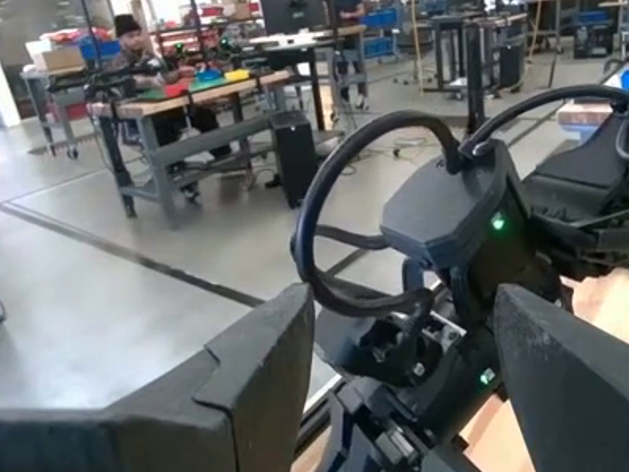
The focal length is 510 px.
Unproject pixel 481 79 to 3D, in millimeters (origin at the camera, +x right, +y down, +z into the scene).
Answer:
(1534, -1433, 4516)

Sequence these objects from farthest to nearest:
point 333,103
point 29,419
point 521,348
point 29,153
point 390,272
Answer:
point 29,153
point 333,103
point 390,272
point 521,348
point 29,419

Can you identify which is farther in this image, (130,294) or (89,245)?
(89,245)

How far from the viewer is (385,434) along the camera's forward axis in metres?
0.285

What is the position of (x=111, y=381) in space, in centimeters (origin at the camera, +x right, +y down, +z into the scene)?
(-83.6, 60.0, 221.3)

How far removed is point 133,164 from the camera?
4.080 m

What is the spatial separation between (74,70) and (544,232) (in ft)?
17.835

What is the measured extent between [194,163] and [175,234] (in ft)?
2.358

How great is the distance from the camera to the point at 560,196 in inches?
12.31

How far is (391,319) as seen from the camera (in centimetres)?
26.2

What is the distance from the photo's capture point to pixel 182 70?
3.551 m

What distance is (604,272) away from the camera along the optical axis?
0.309 metres

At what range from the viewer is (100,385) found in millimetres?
2205

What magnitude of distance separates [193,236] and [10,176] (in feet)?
10.098

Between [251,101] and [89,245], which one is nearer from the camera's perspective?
[89,245]

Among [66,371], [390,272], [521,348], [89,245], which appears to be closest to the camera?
[521,348]

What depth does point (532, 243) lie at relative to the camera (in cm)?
28.5

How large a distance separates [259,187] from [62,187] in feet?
7.100

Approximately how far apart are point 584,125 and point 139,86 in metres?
2.972

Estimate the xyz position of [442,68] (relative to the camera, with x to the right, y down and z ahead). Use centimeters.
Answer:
(148.6, -194.1, 575.6)

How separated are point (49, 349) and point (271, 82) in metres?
2.214

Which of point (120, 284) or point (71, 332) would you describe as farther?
point (120, 284)

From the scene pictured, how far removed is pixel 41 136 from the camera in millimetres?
6305
